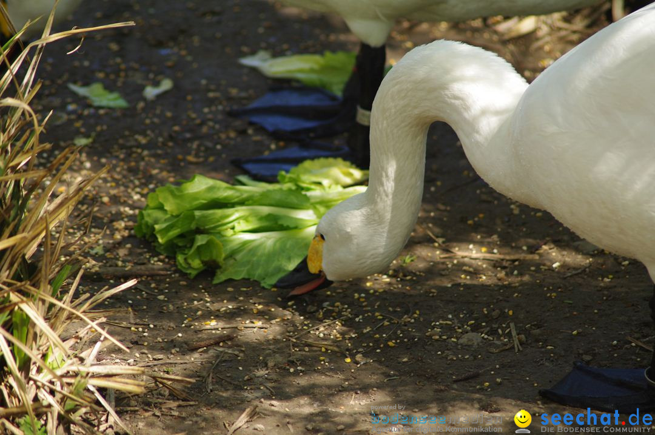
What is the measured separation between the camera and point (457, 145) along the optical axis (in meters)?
11.8

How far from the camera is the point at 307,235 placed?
9.25 m

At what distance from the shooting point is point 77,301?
6000 mm

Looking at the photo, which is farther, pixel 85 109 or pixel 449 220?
pixel 85 109

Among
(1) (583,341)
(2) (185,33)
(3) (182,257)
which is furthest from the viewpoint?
(2) (185,33)

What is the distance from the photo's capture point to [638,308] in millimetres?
7809

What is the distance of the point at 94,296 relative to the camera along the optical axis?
5855mm

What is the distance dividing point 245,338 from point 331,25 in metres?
8.34

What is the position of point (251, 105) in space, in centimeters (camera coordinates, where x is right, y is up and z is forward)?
(-64, 94, 1273)

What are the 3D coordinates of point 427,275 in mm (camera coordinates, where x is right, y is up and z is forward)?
(588, -340, 8922)

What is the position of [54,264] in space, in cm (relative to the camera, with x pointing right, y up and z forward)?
(-105, -18, 584)

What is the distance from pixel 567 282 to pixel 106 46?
24.4 ft

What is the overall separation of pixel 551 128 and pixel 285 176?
485cm

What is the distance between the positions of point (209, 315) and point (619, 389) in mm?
2439

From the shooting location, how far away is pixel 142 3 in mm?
16156

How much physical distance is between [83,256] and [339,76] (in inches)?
194

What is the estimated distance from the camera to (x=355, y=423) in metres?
6.19

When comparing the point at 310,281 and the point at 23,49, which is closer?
the point at 23,49

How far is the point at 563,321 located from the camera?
770cm

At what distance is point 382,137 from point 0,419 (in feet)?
8.66

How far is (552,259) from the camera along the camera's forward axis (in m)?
9.02

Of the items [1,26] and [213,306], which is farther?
[1,26]

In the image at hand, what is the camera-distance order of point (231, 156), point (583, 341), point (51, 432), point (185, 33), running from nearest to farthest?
point (51, 432) → point (583, 341) → point (231, 156) → point (185, 33)
